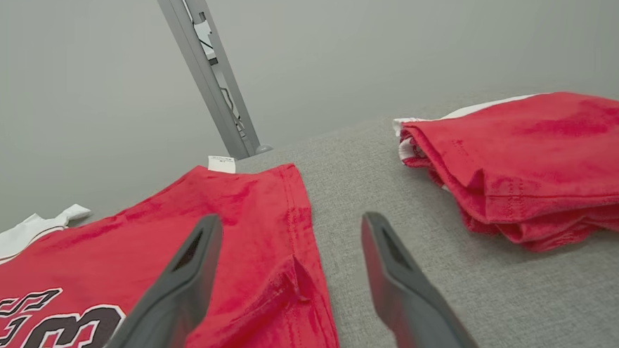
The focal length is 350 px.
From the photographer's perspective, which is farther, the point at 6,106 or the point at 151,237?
the point at 6,106

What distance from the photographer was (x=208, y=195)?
298 mm

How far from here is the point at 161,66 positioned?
61.0 centimetres

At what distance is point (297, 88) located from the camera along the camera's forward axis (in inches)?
26.50

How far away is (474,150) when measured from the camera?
22.1cm

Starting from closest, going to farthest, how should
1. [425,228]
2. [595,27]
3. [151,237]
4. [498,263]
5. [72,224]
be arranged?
[498,263] < [425,228] < [151,237] < [72,224] < [595,27]

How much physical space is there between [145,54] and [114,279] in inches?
18.39

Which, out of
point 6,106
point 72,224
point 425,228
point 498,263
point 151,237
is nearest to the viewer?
point 498,263

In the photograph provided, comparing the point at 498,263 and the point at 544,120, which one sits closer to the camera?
the point at 498,263

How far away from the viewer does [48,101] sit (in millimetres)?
602

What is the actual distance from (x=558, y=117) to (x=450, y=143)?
0.297 feet

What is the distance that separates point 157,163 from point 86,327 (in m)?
0.516

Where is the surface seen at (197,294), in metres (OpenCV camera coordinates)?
(-0.026, 0.028, 0.079)

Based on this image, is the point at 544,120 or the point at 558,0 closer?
the point at 544,120

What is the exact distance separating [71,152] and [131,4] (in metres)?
0.310

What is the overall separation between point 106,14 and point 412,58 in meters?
0.538

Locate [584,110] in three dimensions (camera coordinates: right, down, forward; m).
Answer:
(0.195, -0.045, 0.258)

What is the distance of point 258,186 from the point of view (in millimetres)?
296

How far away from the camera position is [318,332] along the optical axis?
0.170m

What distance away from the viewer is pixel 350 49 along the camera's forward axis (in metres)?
0.648

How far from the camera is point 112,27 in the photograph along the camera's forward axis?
565 millimetres

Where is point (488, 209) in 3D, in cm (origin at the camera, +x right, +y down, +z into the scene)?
(8.9, 1.8, 17.8)

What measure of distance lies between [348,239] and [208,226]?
0.154 m
